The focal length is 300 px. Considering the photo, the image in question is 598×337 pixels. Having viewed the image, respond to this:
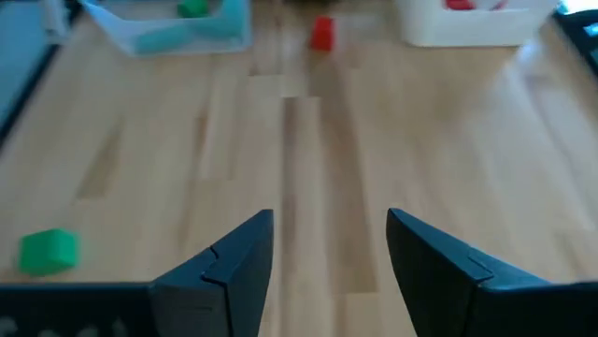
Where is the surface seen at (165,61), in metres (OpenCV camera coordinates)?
(-0.191, -0.147, 0.412)

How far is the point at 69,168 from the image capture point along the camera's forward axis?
0.327 meters

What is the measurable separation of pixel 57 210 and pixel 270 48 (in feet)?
1.037

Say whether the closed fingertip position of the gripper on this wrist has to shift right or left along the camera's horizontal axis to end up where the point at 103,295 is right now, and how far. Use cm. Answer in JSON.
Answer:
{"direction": "left", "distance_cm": 3.4}

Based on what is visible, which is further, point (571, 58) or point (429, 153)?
point (571, 58)

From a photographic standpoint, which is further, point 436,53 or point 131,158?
point 436,53

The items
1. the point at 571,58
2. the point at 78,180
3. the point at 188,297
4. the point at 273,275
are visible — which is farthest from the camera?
the point at 571,58

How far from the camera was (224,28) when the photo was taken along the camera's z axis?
0.388m

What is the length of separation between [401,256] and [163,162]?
0.304 metres

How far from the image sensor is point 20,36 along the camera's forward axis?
436 mm

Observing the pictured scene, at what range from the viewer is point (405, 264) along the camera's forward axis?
0.089 meters

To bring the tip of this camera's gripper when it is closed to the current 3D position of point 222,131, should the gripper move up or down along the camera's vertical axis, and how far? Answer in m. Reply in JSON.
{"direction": "up", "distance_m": 0.062}

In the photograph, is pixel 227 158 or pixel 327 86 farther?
pixel 327 86

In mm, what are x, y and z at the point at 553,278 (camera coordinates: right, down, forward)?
(226, 100, 273)

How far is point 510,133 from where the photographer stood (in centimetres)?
35.5

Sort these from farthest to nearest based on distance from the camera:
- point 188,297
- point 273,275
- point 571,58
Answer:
point 571,58
point 273,275
point 188,297

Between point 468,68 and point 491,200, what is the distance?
7.72 inches

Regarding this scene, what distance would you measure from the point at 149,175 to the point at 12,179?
5.74 inches

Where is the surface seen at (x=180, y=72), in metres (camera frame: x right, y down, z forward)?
(-0.165, -0.128, 0.401)

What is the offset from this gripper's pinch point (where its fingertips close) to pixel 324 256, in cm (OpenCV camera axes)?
(0.7, 6.2, 17.3)

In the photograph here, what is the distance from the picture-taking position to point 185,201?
308mm

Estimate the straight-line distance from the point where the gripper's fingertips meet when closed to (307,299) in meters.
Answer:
0.181

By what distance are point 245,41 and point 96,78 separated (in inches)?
7.91

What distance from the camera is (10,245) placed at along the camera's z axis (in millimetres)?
284

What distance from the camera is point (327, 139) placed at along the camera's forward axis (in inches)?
13.69

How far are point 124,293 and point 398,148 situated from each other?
33.5 centimetres

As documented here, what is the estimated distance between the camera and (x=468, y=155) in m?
0.339
